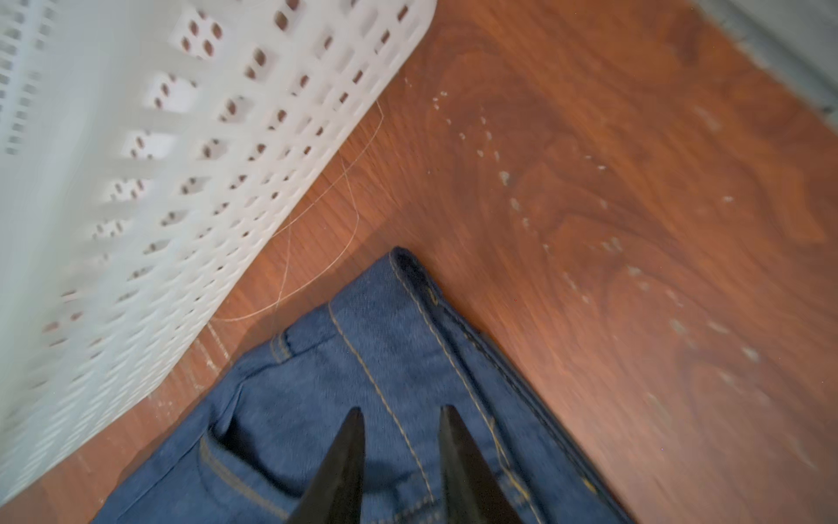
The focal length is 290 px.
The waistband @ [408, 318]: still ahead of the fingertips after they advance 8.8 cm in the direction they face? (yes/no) no
